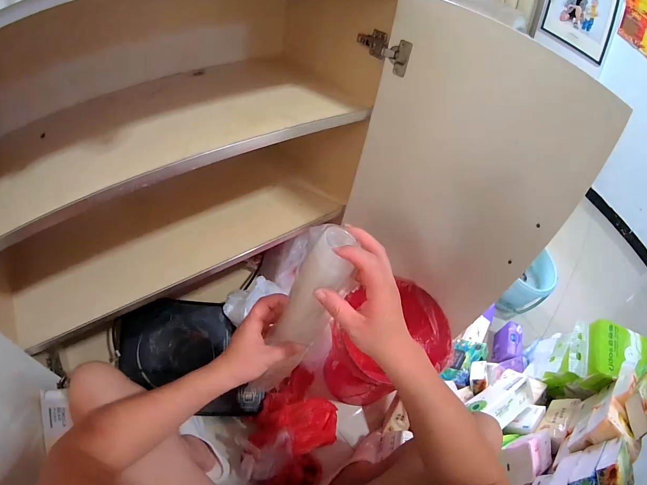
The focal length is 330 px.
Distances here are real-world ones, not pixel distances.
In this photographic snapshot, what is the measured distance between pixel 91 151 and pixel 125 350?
44.8cm

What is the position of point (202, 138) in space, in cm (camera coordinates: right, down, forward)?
(-16.6, -14.6, 41.5)

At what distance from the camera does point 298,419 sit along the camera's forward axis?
0.615m

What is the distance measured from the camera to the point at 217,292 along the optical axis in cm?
77.9

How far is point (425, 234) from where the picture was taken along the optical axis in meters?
0.602

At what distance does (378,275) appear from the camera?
0.309 m

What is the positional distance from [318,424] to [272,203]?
1.633 feet

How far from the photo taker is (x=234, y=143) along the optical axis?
1.376ft

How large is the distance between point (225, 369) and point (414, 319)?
0.439 m

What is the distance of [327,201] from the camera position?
726 mm

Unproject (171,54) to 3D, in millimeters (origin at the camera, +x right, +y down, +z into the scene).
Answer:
(-285, -367, 503)

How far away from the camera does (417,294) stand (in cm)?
67.9

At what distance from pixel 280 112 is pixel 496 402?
27.62 inches

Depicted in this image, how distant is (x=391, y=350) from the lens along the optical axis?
0.305 metres

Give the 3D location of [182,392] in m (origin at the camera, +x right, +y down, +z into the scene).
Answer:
(-0.157, 0.176, 0.322)

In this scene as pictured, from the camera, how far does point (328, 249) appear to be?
319mm
